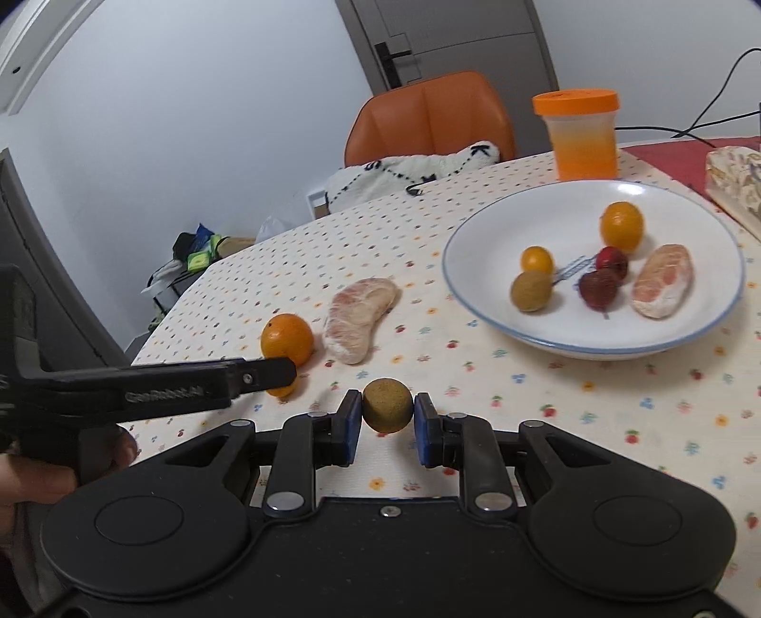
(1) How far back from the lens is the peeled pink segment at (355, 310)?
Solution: roughly 27.0 centimeters
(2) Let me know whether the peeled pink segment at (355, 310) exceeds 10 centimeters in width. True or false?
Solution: false
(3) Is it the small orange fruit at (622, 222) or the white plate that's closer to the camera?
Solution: the small orange fruit
